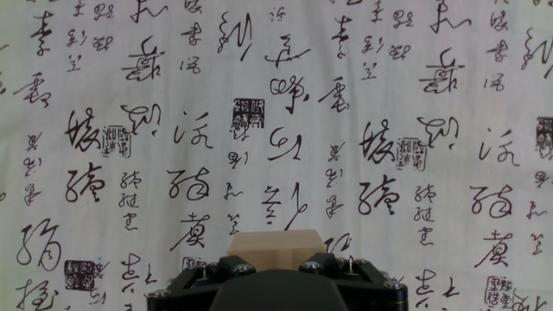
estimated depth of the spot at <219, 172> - 380 millimeters
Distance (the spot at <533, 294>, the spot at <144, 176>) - 389 millimeters
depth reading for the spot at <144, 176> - 381 millimeters
